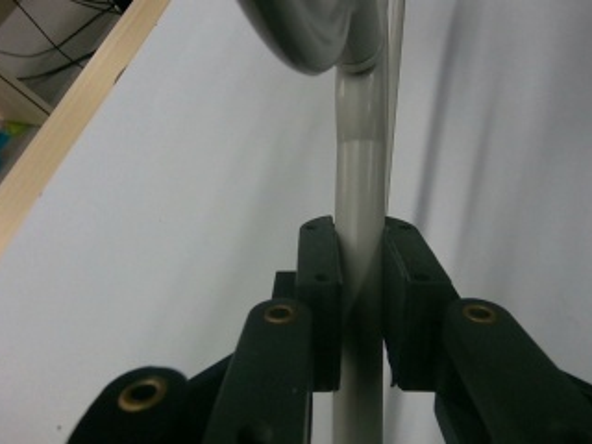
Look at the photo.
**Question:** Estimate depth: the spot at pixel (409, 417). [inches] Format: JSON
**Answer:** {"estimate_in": 7}

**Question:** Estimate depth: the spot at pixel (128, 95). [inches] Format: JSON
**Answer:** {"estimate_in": 15}

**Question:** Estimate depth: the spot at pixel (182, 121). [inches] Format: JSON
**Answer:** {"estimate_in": 13}

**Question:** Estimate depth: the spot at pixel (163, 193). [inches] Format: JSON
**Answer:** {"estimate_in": 12}

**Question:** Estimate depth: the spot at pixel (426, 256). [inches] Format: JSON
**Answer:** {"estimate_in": 3}

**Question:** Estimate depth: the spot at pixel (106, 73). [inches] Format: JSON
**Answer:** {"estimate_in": 17}

